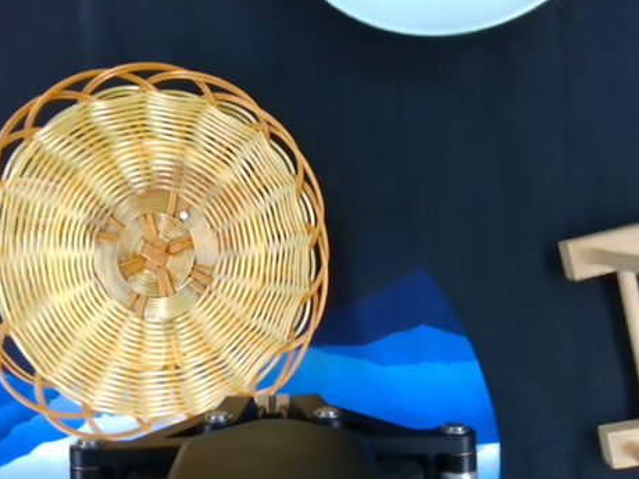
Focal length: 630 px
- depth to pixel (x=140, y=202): 37.9 centimetres
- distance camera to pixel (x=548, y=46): 37.2 centimetres
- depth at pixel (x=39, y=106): 34.7 centimetres
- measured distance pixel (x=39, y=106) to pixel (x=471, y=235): 26.0 centimetres
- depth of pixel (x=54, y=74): 38.7 centimetres
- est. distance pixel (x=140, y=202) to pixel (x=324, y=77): 13.5 centimetres
